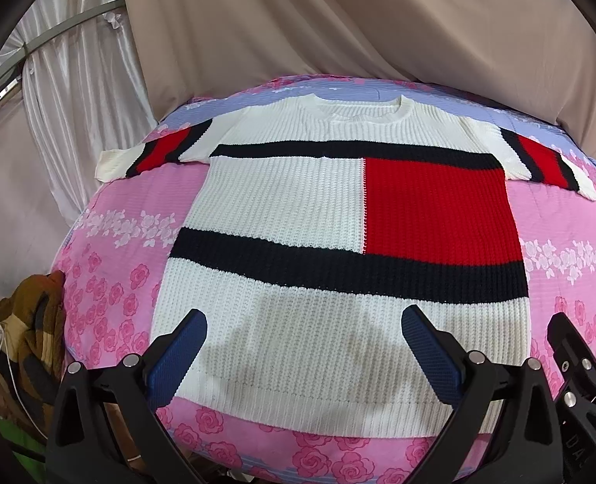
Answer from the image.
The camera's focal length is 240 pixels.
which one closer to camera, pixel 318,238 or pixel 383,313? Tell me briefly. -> Of pixel 383,313 and pixel 318,238, the one nearer the lens is pixel 383,313.
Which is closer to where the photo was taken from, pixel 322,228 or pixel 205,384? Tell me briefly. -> Out of pixel 322,228 and pixel 205,384, closest to the camera is pixel 205,384.
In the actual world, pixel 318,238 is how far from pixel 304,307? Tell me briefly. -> The distance separating pixel 318,238 and pixel 304,307 is roughly 2.7 in.
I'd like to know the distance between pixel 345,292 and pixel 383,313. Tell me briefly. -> The segment joining pixel 345,292 and pixel 383,313 has a length of 1.5 in.
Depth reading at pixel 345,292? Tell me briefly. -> The camera sees pixel 345,292 at a depth of 7.9 in.
